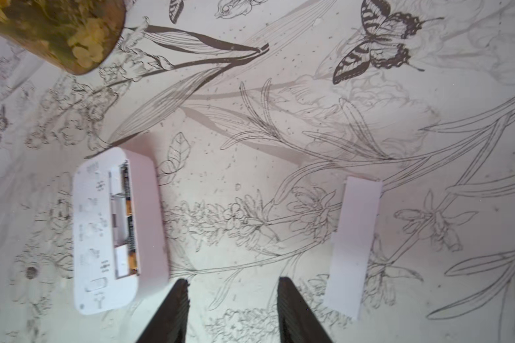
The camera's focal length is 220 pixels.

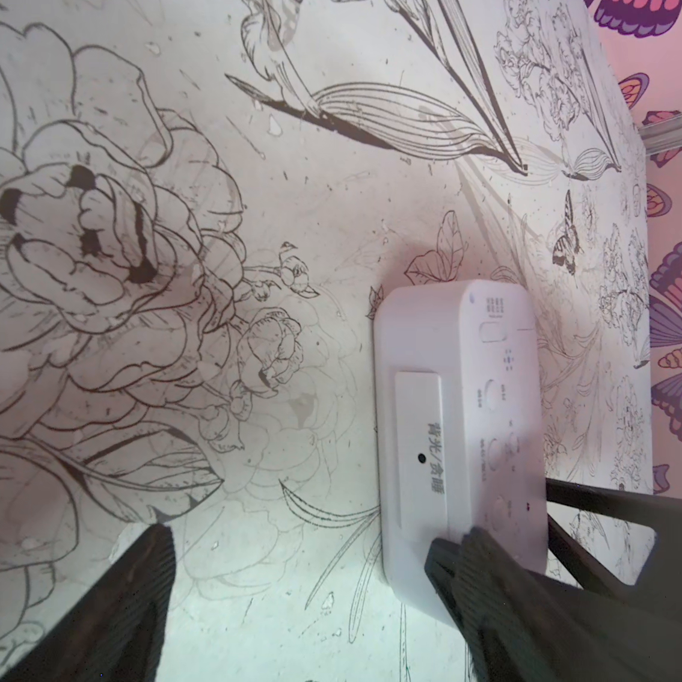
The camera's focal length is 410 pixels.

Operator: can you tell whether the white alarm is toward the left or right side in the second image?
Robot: Right.
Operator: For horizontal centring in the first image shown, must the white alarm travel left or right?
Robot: Right.
